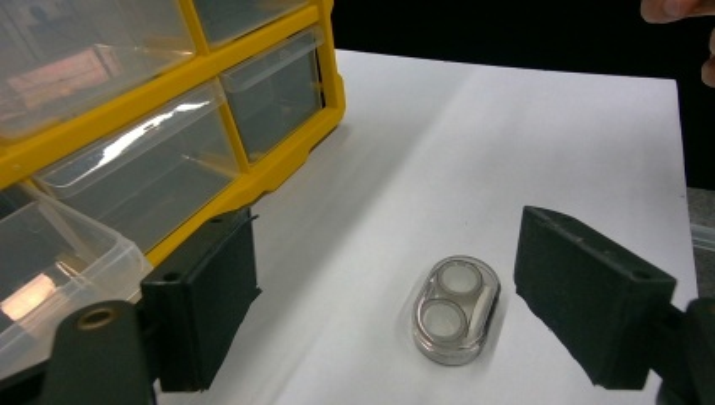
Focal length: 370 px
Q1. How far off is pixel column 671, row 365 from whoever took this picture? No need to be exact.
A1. around 6 centimetres

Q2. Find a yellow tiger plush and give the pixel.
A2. not in view

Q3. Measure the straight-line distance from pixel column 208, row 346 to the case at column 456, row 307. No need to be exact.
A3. around 16 centimetres

